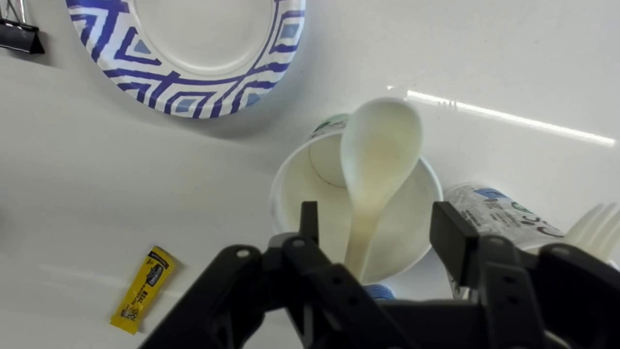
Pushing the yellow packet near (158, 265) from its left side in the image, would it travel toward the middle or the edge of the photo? the middle
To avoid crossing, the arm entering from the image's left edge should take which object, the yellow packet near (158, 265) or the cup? the yellow packet
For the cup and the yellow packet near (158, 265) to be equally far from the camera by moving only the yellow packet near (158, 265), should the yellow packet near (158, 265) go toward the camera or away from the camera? toward the camera
